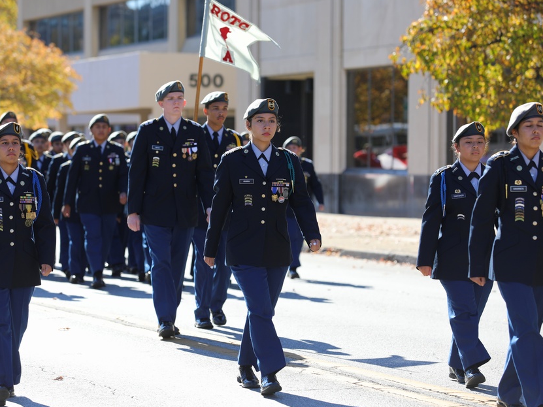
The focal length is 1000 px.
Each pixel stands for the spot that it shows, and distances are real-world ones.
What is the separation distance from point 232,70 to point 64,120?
35.6 ft

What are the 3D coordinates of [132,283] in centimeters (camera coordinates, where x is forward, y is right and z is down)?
(1323, -184, 106)

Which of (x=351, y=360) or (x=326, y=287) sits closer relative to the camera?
(x=351, y=360)

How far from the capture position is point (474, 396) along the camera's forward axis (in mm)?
6752

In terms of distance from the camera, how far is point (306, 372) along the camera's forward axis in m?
7.47

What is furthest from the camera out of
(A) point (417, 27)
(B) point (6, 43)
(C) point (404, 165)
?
(B) point (6, 43)

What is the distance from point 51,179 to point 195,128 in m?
5.81

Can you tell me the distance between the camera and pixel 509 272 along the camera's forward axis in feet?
20.0

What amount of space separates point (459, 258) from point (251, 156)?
1.64 m

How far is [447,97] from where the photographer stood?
16162 mm

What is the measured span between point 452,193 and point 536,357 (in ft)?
5.30

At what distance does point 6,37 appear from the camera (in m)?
34.6

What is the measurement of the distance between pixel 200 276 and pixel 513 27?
8.13m

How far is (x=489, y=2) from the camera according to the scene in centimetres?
1531

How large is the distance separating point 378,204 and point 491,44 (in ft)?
36.5

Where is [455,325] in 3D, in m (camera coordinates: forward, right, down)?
(7.06, 1.30, 0.86)

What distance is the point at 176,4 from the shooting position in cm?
3421

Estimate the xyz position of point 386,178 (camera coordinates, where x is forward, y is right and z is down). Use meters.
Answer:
(26.23, 3.02, -0.67)

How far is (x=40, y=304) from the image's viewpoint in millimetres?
10825

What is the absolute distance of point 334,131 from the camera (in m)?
27.5

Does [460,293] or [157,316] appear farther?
[157,316]

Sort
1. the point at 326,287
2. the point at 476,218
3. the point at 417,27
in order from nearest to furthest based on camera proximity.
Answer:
1. the point at 476,218
2. the point at 326,287
3. the point at 417,27

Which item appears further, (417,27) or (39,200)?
(417,27)
